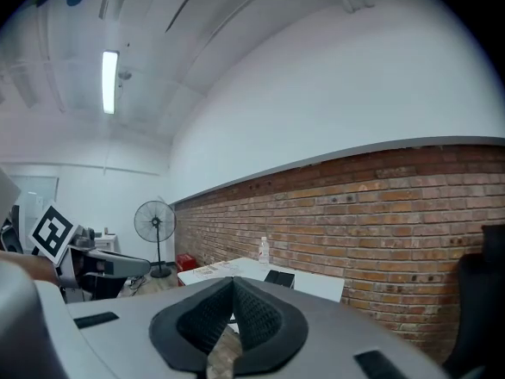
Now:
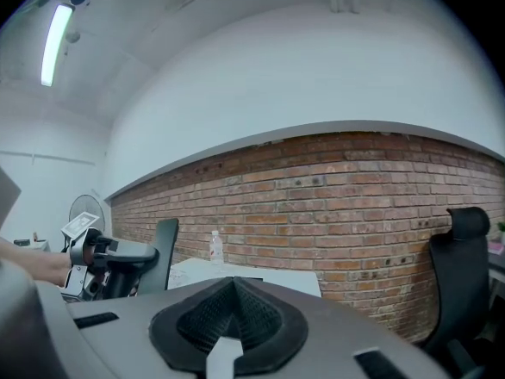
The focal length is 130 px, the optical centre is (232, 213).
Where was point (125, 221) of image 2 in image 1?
[187, 223]
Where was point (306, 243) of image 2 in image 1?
[338, 253]
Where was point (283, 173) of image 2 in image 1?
[321, 191]
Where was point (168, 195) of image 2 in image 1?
[226, 205]
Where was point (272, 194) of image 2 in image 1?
[312, 209]
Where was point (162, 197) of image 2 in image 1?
[221, 207]
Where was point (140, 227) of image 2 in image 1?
[201, 229]
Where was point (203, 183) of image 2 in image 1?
[256, 197]
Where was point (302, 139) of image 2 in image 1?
[338, 160]
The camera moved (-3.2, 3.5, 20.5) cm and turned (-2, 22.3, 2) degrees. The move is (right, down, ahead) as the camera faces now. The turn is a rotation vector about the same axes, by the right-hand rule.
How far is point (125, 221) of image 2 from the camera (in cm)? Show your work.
Match in image 1: (187, 223)
Lens distortion: too large to triangulate
Depth ≈ 157.9 cm
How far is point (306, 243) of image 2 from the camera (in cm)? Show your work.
Match in image 1: (338, 253)
Lens distortion: too large to triangulate
Depth ≈ 59.0 cm
